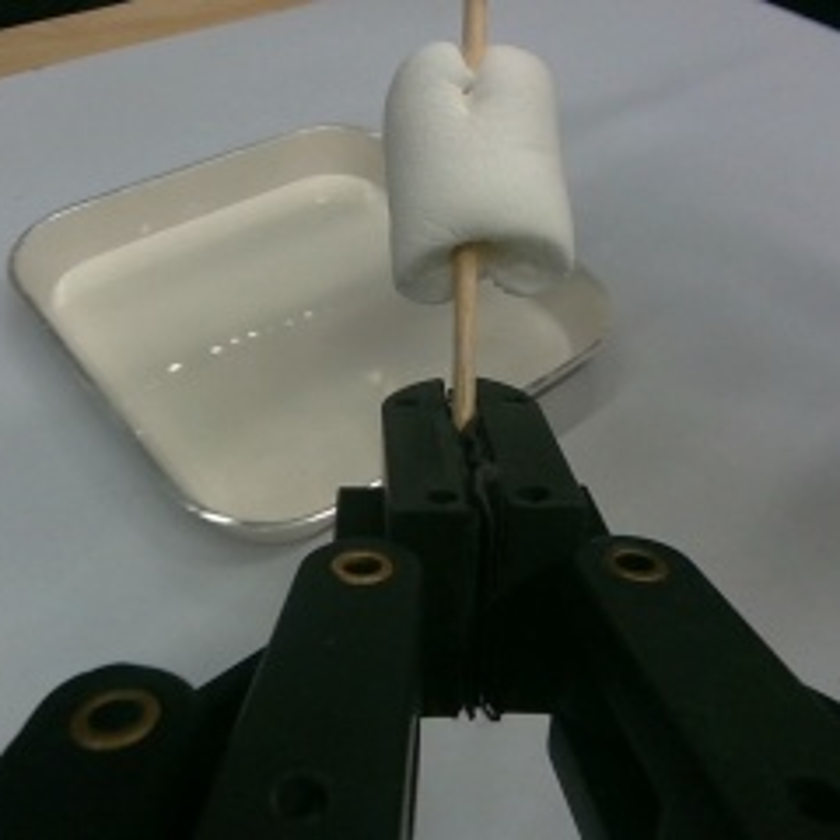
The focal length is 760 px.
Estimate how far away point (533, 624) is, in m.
0.080
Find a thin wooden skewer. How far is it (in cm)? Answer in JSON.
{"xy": [470, 257], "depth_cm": 12.4}
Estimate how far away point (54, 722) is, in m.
0.057
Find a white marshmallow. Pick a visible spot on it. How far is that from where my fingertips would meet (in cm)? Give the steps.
Where the fingertips would meet: at (446, 471), depth: about 11.4 cm
White marshmallow: at (477, 183), depth: about 12.2 cm
Forward = object depth - fingertip depth = 12.2 - 11.4 = 0.8 cm
Right of the fingertips: about 0.6 cm
Down from the fingertips: about -4.5 cm
Total distance = sqrt(forward^2 + right^2 + down^2) = sqrt(0.8^2 + 0.6^2 + (-4.5)^2) = 4.6 cm
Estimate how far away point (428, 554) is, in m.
0.079
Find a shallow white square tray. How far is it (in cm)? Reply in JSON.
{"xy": [204, 281], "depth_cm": 26.1}
